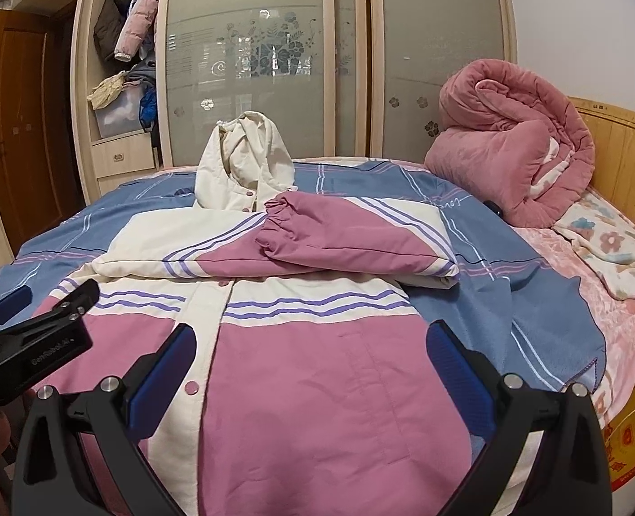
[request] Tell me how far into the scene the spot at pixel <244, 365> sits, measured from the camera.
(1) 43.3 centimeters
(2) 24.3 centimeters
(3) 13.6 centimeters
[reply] 2
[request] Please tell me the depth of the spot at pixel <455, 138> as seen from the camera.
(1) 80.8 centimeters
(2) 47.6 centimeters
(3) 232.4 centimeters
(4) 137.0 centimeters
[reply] 1
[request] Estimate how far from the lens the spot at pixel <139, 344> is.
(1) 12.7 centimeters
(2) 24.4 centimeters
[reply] 2
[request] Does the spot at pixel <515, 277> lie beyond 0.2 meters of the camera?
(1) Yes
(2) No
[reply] 1
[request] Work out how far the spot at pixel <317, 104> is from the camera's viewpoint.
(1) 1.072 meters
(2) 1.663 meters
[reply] 1
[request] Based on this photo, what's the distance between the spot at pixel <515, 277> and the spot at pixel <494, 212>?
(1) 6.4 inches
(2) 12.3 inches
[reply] 2
